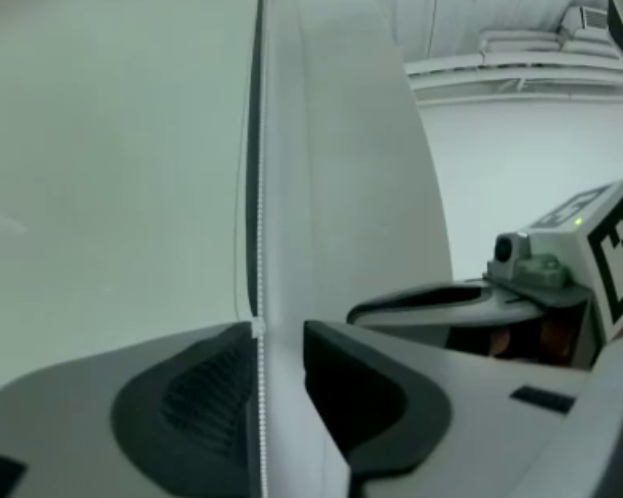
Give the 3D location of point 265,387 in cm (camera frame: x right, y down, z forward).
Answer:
(-5.2, 17.4, 28.4)

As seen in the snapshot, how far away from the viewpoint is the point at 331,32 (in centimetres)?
31.3

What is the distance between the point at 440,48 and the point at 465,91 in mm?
415

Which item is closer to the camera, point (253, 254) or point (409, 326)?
point (409, 326)

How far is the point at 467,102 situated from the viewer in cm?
169.7

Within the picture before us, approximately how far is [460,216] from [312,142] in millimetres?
1740

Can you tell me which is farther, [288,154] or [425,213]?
[288,154]

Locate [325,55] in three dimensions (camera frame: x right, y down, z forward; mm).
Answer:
(31, -308, 312)

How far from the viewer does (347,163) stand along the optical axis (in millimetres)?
290

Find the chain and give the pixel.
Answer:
(259, 278)

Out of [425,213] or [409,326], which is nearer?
[409,326]

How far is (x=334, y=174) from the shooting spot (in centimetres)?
29.2

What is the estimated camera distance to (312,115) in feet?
1.007

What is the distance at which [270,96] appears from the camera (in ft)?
1.079

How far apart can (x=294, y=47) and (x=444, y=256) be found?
40.3 cm

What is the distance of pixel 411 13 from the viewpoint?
3.869ft

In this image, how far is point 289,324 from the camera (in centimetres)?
28.7

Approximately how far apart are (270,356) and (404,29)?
7.087 ft
